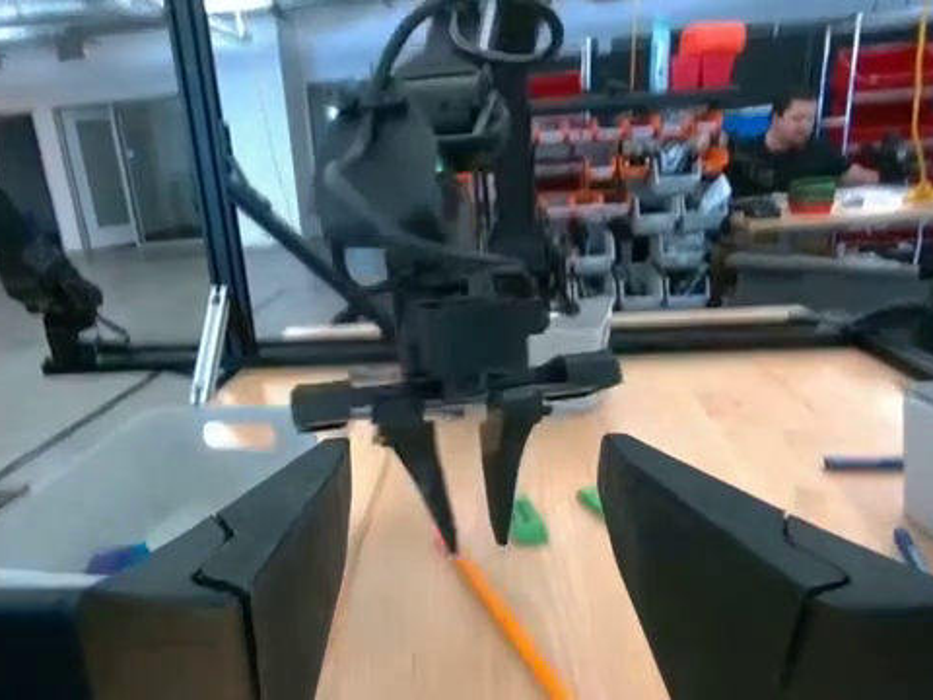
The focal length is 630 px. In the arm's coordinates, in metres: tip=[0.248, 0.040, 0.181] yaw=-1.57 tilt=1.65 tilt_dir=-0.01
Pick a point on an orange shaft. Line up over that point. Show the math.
Orange shaft: pixel (502, 615)
Going straight down, the gripper lands: below the image
Offset right in the image ≈ 0.023 m
Offset up in the image ≈ 0.188 m
Image right, in the arm's axes = (cos(yaw), sin(yaw)) = (cos(-1.57), sin(-1.57)) = (0.001, -1.000)
Image up, in the arm's axes = (-sin(yaw), cos(yaw)) = (1.000, 0.001)
Move = offset right * image right + offset up * image up = 0.023 * (0.001, -1.000) + 0.188 * (1.000, 0.001) = (0.188, -0.023) m
Goal = tip + move = (0.248, 0.040) + (0.188, -0.023) = (0.436, 0.017) m
Distance to move = sqrt(0.188^2 + (-0.023)^2) = 0.189 m
Lined up to begin with (within 0.02 m)? 0.189 >= 0.02, so no
